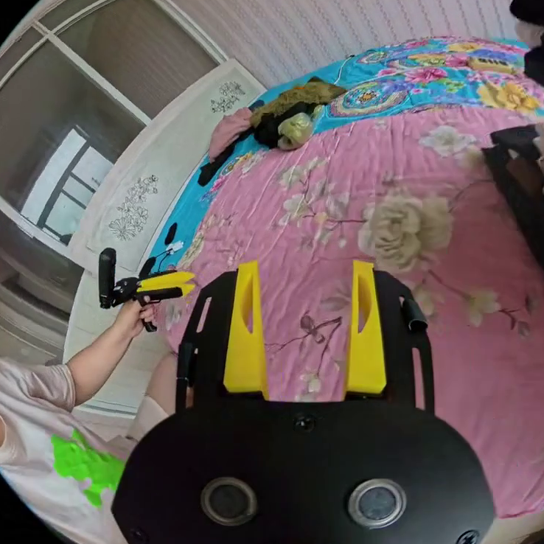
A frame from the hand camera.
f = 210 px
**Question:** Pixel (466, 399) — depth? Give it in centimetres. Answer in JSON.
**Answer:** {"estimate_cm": 15.5}

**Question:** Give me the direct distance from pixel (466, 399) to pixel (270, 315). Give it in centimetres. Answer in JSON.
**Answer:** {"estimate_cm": 36.8}

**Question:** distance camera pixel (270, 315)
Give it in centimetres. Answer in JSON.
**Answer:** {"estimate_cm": 42.1}

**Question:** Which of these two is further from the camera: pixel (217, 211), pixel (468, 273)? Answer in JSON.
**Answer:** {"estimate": "pixel (217, 211)"}

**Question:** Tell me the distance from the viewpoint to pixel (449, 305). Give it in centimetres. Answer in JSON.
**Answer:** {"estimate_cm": 21.7}

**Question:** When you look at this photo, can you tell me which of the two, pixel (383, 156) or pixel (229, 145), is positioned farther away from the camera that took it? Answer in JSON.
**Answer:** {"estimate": "pixel (229, 145)"}

